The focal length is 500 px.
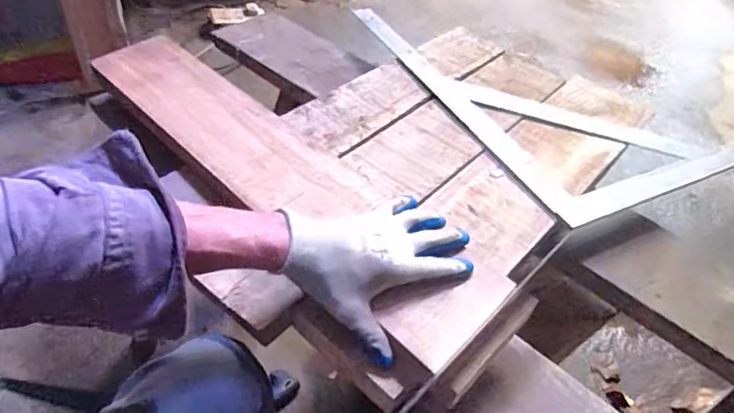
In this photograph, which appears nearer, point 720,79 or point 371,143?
point 371,143

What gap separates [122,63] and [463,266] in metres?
0.57

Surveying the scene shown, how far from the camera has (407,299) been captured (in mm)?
483

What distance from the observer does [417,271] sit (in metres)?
0.48

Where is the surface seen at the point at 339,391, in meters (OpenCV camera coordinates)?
(-0.052, 0.350, 0.953)

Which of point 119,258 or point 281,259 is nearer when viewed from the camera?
point 119,258

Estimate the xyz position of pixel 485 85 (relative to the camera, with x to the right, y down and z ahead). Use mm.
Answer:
(194, -200, 831)

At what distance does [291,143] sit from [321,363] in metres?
0.54

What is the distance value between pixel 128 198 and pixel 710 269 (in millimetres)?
664

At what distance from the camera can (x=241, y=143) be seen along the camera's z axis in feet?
2.05

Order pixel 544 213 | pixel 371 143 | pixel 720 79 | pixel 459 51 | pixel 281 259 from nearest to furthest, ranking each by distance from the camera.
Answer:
pixel 281 259 < pixel 544 213 < pixel 371 143 < pixel 459 51 < pixel 720 79

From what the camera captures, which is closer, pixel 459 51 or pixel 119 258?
pixel 119 258

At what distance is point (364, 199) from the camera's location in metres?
0.57

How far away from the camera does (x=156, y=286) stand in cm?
36.8

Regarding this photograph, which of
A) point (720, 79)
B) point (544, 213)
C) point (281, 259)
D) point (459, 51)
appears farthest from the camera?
point (720, 79)

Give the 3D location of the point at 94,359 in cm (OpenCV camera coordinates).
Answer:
(-51.5, 28.8, 95.1)

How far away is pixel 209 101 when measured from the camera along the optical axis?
68.5 centimetres

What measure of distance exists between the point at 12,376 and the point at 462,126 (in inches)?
36.08

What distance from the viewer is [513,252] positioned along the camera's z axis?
588 mm

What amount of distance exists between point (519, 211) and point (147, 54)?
22.94 inches

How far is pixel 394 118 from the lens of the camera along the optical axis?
744 mm

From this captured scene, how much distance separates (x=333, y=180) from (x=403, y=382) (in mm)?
240

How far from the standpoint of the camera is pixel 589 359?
3.548 feet
